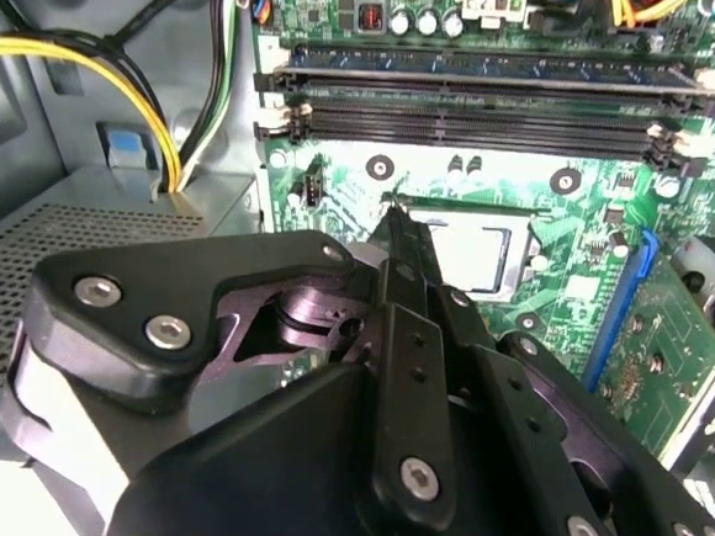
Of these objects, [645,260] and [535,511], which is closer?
[535,511]

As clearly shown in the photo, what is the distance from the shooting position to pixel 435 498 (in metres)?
0.06

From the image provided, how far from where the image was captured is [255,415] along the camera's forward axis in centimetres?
7.0

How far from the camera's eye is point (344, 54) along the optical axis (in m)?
0.17

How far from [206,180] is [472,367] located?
16.6cm

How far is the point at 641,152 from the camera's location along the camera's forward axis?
17.7 centimetres

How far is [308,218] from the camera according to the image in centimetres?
22.5

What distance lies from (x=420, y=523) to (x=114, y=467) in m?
0.04

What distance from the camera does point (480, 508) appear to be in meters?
0.07

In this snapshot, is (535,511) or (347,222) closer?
(535,511)

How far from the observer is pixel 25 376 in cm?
7.5

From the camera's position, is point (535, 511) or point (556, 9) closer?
point (535, 511)

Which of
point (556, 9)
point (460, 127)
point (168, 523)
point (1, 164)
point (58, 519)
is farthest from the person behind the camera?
point (1, 164)

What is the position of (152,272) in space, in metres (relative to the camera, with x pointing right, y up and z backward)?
(-0.034, -0.001, -0.081)

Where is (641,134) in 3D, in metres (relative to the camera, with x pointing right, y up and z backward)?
(0.103, 0.048, -0.173)

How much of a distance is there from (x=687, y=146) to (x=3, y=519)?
230 millimetres

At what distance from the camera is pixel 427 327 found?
9.9 centimetres

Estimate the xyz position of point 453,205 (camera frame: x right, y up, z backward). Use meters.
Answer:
(0.041, 0.027, -0.209)

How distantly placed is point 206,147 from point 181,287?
15.7 centimetres

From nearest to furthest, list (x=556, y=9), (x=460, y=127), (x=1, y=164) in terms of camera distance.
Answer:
(x=556, y=9) → (x=460, y=127) → (x=1, y=164)

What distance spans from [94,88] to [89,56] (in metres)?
0.08

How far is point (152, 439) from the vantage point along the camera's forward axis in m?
0.07

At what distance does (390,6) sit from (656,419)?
176 mm
